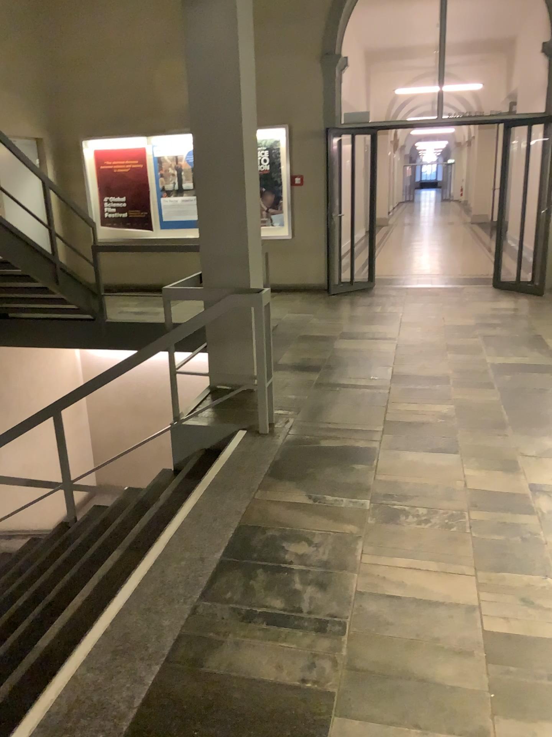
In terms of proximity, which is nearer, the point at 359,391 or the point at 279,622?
the point at 279,622

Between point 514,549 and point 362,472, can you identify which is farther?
point 362,472

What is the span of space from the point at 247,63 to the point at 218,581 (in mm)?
3416

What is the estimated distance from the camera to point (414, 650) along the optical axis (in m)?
2.04

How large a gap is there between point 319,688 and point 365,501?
1195mm

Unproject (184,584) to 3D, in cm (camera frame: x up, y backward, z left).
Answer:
(-89, -242, 36)

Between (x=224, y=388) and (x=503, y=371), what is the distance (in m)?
2.19

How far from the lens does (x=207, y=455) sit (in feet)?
13.0

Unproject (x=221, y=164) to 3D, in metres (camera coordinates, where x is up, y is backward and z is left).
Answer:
(1.37, -4.27, 0.37)

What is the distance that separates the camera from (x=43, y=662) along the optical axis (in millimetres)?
2271

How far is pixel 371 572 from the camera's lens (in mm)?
2453

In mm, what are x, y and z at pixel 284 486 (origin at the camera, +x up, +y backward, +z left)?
(-658, -3188, -51)

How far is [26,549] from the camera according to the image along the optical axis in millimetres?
4176

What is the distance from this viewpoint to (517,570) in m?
2.43

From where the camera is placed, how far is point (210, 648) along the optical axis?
6.83 feet

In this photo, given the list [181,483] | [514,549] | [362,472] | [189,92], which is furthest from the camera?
[189,92]

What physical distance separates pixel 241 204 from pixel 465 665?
10.7ft

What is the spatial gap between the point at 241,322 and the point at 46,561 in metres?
2.04

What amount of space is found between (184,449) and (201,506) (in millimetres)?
1055

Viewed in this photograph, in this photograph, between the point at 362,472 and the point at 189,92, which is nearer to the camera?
the point at 362,472

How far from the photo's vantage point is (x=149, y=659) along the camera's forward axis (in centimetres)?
204

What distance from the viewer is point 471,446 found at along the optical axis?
356cm

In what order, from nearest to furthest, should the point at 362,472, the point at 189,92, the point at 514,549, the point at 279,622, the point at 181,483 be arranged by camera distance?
1. the point at 279,622
2. the point at 514,549
3. the point at 362,472
4. the point at 181,483
5. the point at 189,92
